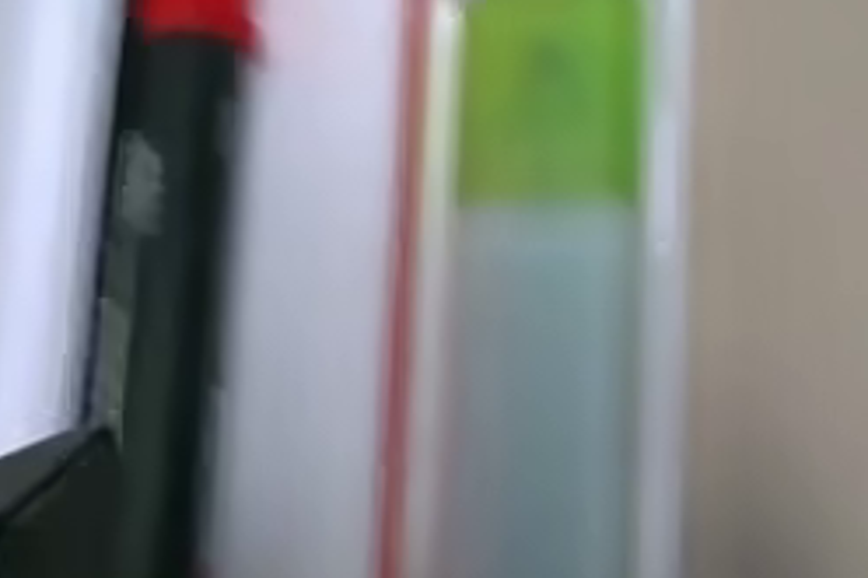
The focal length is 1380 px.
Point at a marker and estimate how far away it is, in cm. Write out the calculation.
Pixel: (166, 236)
Edge pixels: (104, 251), (222, 262)
Size in pixels = sqrt((222 - 104)^2 + (262 - 251)^2) = 119 px
Actual size: about 1.7 cm
Distance = focal length * actual size / size in pixels = 1380 * 1.7 / 119 = 19.7 cm
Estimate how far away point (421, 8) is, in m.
0.210
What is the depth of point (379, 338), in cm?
19.9
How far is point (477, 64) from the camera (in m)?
0.199
